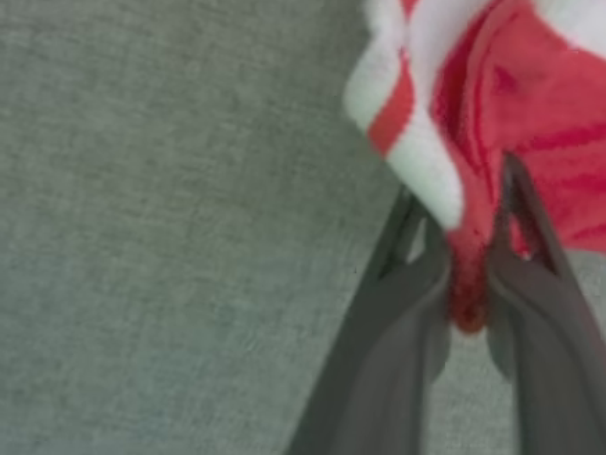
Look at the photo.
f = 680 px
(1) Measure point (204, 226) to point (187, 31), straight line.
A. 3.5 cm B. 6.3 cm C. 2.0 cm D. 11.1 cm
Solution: A
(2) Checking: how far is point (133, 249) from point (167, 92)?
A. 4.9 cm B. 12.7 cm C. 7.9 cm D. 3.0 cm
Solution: D
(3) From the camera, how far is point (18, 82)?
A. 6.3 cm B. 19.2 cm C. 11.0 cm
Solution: C
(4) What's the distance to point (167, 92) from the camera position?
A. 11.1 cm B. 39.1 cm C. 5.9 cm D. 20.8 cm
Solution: A
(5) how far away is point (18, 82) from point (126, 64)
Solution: 1.6 cm
